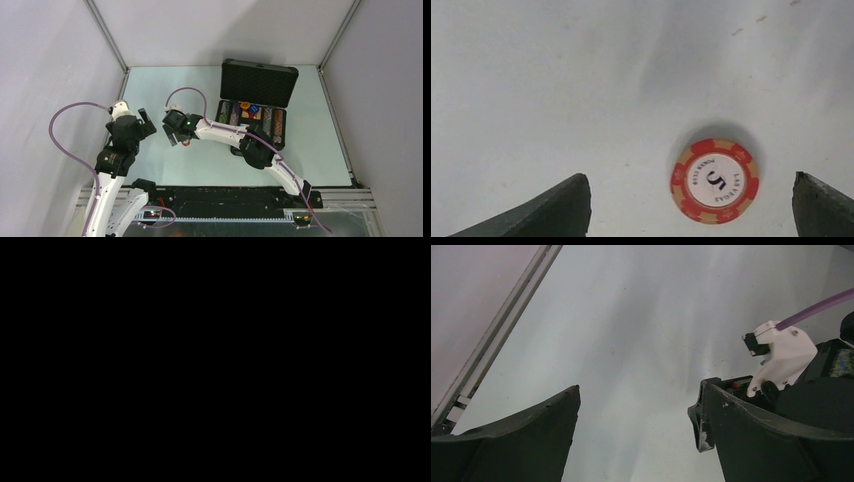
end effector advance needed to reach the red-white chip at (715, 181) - 1.7 cm
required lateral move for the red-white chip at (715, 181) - right
